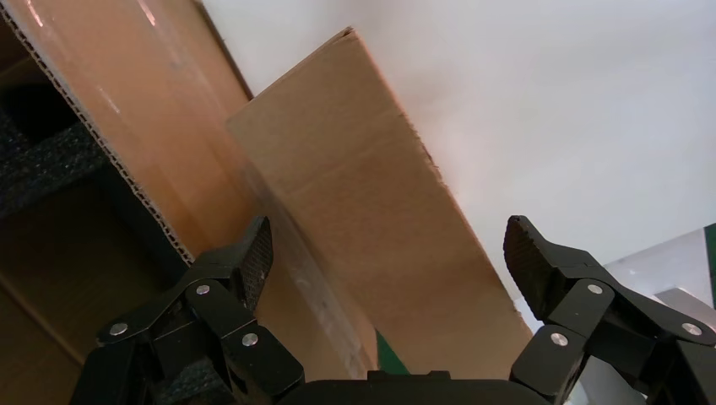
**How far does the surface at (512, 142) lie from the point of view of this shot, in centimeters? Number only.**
36.2

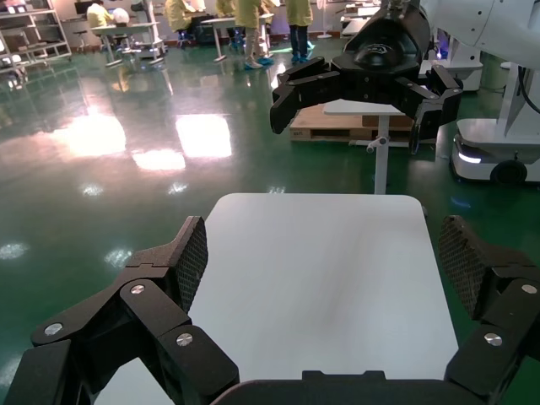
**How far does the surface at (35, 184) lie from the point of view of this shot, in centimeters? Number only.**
254.7

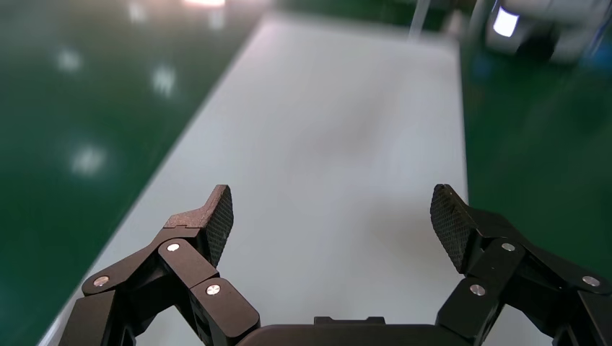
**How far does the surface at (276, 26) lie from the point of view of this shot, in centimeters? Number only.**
80.2

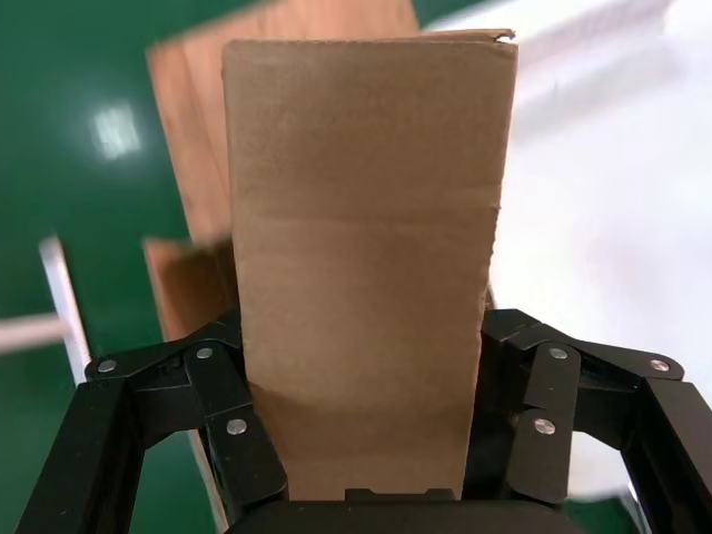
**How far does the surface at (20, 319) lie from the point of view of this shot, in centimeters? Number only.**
68.3

